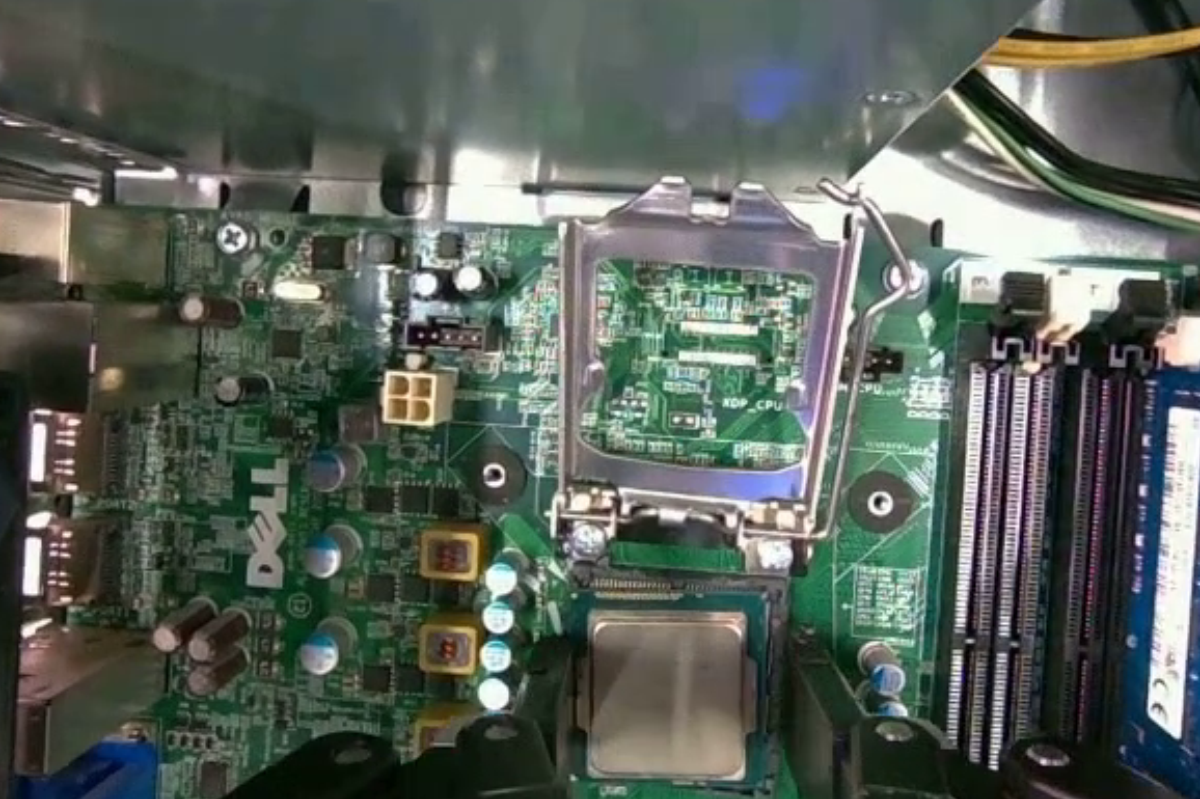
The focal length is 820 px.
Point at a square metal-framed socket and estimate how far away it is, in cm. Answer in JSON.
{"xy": [607, 488], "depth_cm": 15.7}
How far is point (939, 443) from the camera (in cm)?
15.9
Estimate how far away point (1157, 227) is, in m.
0.161
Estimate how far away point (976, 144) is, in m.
0.164
